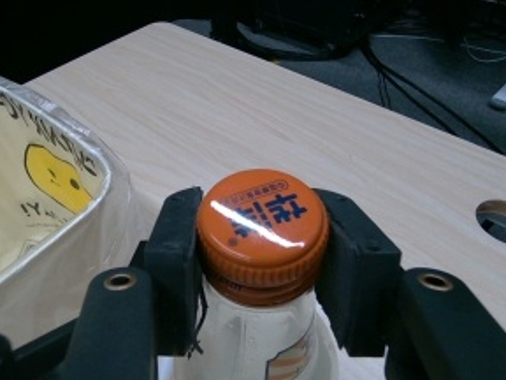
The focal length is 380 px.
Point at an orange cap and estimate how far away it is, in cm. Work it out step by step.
Pixel: (262, 222)
Opposite edges: (262, 169), (262, 305)
Size in the image = 305 - 169 = 136 px
True size: about 3.2 cm
Distance from the camera = focal length * true size / size in the image = 380 * 3.2 / 136 = 8.9 cm
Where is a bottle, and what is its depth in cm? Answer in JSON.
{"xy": [262, 361], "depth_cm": 8.9}
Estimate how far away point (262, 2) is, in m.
1.731
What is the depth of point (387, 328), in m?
0.075
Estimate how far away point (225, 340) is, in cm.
8.8
